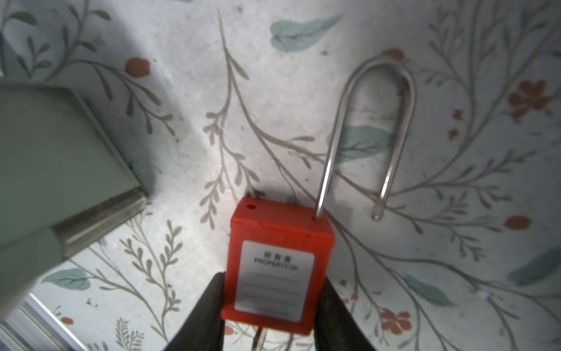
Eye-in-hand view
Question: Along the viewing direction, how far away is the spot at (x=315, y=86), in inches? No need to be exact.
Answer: About 3in.

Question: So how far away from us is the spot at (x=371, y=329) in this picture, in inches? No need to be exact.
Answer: The camera is 4in from the spot at (x=371, y=329).

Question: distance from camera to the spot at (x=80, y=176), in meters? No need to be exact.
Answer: Its depth is about 0.07m.

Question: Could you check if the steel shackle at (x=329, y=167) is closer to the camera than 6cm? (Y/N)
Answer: N

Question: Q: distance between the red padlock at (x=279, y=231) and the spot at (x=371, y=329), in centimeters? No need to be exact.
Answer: Somewhere around 8cm.

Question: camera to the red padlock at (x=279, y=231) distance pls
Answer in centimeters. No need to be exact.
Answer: The depth is 7cm.

